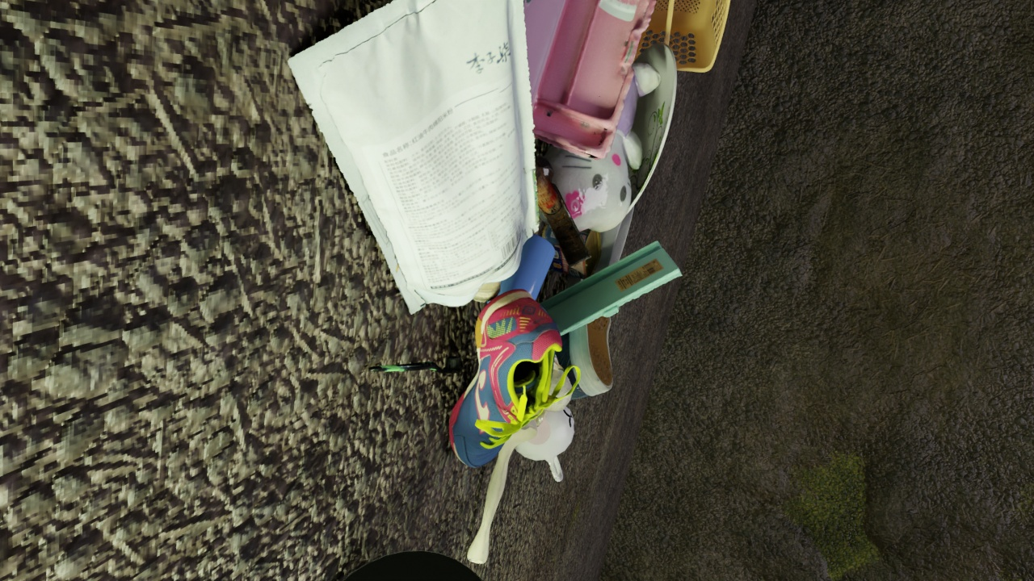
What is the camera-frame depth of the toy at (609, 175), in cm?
81.6
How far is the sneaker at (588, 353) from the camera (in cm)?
102.7
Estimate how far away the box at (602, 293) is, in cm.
91.9
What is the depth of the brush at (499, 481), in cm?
94.5
